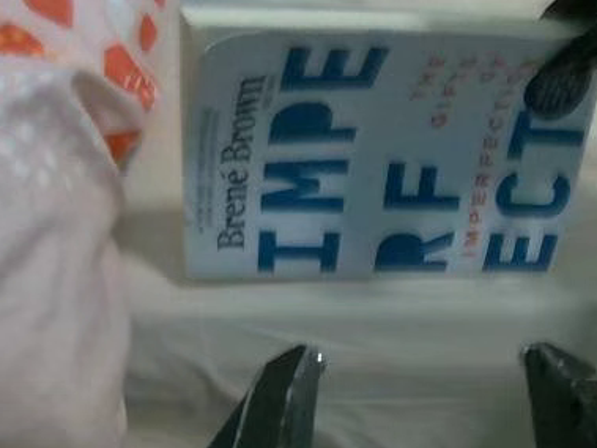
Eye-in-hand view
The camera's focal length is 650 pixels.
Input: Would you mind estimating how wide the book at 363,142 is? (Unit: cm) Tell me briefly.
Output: 18.4 centimetres
